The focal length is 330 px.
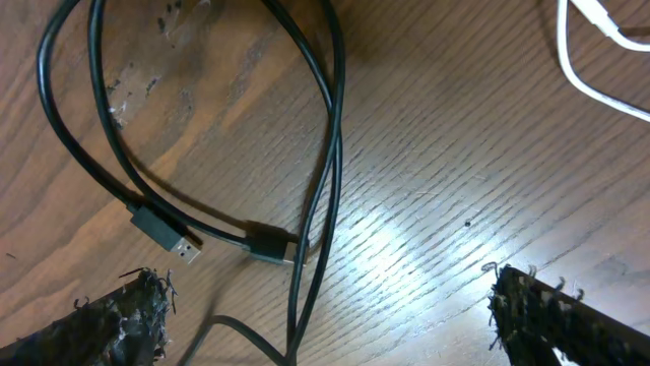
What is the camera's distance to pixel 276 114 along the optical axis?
0.154 m

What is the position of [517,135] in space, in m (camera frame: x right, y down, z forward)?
(0.089, -0.021, 0.149)

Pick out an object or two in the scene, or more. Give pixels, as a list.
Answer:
- short white cord (564,49)

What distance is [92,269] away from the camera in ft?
0.646

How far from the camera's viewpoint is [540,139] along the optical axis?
0.489 ft

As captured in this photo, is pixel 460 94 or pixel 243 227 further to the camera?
pixel 243 227

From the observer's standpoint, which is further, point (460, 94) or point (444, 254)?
point (444, 254)

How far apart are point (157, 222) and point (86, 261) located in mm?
63

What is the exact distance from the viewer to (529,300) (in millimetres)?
79

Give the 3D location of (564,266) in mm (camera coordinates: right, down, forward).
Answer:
(127, 45, 172)

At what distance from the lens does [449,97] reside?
0.146 metres

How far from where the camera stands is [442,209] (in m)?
0.165

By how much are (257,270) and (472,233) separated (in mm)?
118

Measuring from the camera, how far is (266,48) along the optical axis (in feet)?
0.473

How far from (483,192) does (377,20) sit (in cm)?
9.5

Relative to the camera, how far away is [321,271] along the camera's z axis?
18.1cm
